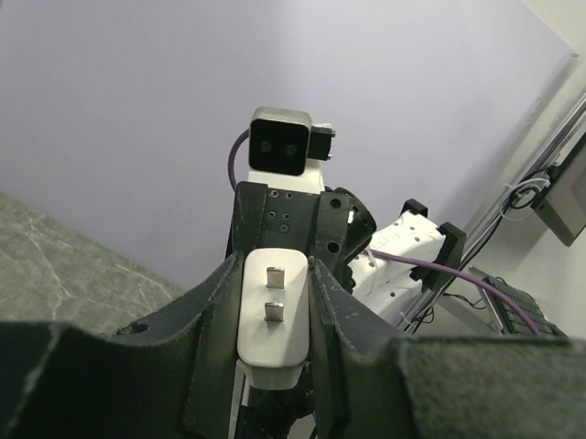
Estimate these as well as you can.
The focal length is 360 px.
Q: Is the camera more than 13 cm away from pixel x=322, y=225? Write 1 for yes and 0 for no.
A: 1
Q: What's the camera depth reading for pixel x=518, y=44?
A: Maybe 68.0 cm.
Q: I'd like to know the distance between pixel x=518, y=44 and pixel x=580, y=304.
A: 65.9 cm or so.
